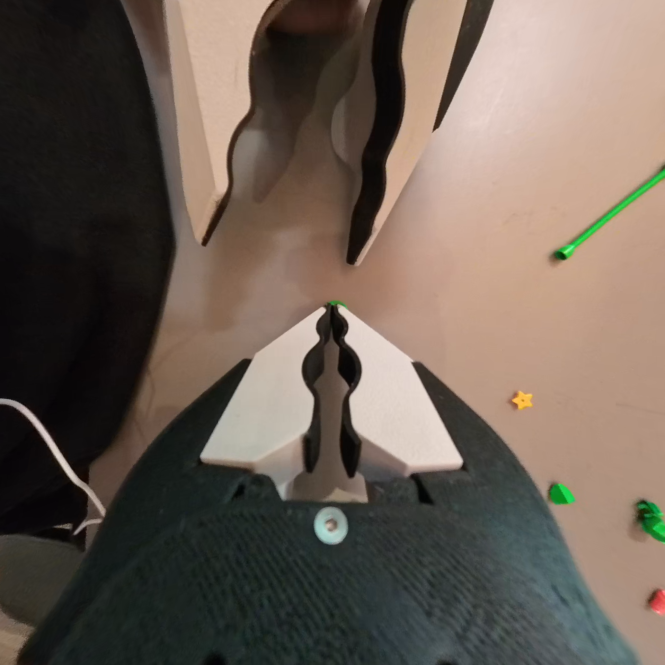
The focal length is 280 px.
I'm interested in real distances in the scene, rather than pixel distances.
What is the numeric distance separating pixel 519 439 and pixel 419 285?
0.344 ft

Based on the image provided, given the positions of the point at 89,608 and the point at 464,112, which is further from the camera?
the point at 464,112

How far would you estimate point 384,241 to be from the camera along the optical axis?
0.157 metres

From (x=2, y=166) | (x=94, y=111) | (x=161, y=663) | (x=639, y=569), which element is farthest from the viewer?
(x=639, y=569)

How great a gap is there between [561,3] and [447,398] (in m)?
0.205

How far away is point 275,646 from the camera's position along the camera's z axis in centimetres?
3.8

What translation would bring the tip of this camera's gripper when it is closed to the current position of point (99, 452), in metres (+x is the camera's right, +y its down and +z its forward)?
(-0.150, 0.091, 0.026)

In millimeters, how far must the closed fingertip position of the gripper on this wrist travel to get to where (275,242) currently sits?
52

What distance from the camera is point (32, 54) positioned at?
11.3 centimetres

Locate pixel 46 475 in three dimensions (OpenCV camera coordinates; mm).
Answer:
(-163, 81, 159)

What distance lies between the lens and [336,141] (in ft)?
0.489

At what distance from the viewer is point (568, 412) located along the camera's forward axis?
15.5 cm

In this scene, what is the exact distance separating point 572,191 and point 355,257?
11.8 centimetres

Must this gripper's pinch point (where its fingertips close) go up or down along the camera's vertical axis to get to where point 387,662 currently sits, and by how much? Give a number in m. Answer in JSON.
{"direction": "down", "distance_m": 0.058}

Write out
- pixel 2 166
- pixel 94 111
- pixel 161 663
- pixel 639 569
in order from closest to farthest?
pixel 161 663, pixel 2 166, pixel 94 111, pixel 639 569

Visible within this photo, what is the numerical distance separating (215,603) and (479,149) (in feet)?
0.649

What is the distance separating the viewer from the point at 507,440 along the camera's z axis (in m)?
0.160

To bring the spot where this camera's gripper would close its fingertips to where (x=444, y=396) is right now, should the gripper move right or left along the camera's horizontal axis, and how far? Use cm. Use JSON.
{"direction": "right", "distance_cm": 3.3}

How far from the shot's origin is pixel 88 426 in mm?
164

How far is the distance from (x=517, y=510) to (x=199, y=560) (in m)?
0.059

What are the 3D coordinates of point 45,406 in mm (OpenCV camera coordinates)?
(-150, 38, 145)

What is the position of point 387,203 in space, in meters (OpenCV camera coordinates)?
(0.025, -0.058, 0.125)

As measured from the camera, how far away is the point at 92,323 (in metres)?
0.150

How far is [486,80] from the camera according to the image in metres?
0.144

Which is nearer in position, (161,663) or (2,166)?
(161,663)

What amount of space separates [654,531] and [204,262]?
0.945 ft

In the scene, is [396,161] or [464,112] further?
[464,112]
